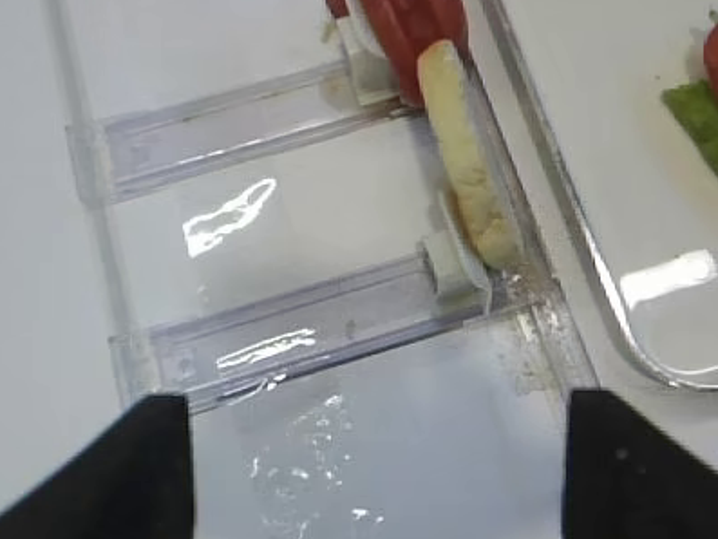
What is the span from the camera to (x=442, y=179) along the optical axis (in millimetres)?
386

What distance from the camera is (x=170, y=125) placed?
404 mm

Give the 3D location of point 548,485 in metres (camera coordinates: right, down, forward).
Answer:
(0.073, 0.083, 0.343)

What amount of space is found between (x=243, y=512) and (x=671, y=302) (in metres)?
0.191

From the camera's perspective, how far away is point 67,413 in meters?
0.368

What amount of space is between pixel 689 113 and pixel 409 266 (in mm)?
136

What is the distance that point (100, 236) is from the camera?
0.390m

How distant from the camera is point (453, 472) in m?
0.348

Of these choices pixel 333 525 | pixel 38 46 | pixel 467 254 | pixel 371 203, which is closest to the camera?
pixel 467 254

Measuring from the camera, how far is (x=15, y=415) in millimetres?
369

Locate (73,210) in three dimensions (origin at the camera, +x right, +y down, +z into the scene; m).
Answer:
(-0.126, -0.026, 0.395)

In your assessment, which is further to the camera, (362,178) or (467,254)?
(362,178)

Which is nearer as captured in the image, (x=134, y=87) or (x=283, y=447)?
(x=283, y=447)

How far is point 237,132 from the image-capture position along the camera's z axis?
0.400m

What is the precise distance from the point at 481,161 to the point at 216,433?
0.513ft

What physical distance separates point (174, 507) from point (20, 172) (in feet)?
1.074

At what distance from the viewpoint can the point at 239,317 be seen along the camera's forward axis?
37.4 centimetres

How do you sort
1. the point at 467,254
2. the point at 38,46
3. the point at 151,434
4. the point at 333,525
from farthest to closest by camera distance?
the point at 38,46
the point at 333,525
the point at 467,254
the point at 151,434

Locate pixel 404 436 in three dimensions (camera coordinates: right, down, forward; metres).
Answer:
(0.018, 0.066, 0.353)

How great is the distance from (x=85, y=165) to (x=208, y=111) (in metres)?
0.060

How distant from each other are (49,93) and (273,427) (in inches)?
7.48

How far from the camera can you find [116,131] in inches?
15.95

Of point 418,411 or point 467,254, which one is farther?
point 418,411
